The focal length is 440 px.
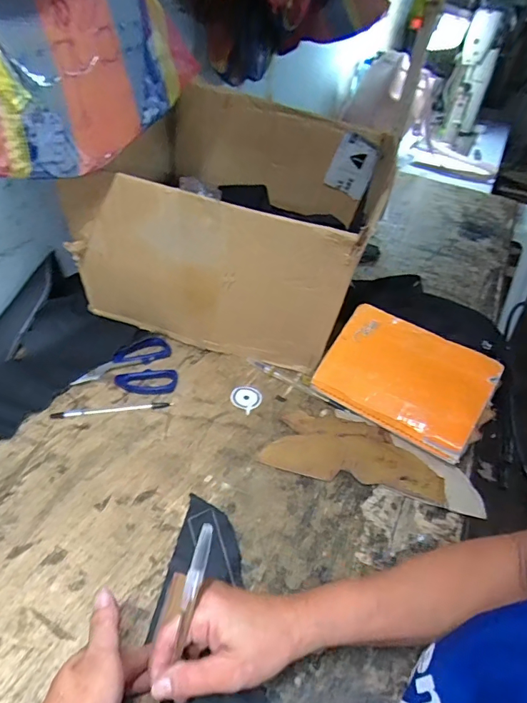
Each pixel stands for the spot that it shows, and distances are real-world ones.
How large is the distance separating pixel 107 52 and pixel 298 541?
19.44 inches

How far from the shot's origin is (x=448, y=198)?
116.7 cm

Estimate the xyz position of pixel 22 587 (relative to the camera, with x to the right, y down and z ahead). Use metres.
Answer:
(-0.210, 0.206, 0.388)

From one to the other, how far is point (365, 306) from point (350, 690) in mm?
429

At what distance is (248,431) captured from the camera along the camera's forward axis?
0.542 m

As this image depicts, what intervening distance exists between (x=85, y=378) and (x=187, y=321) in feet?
0.492

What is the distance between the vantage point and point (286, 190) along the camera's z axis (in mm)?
773

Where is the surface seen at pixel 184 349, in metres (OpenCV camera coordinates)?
(-0.113, -0.003, 0.637)

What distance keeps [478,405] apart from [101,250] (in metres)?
0.492

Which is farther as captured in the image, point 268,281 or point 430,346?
point 430,346

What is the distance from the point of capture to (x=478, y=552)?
35.7 centimetres

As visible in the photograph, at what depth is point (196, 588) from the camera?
0.297 meters

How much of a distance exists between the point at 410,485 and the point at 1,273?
576mm

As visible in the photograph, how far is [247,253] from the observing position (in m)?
0.493

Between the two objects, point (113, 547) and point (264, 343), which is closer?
point (113, 547)

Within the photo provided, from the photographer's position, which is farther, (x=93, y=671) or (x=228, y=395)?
(x=228, y=395)

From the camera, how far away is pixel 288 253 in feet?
1.591

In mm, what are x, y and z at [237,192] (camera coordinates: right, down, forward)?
(-46, -279, 782)

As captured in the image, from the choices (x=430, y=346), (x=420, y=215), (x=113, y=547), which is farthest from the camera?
(x=420, y=215)

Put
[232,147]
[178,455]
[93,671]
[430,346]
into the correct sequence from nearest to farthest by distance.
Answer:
1. [93,671]
2. [178,455]
3. [430,346]
4. [232,147]

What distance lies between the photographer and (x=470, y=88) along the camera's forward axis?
1446 millimetres

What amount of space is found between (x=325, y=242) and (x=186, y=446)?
276mm

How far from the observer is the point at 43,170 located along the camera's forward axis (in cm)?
38.7
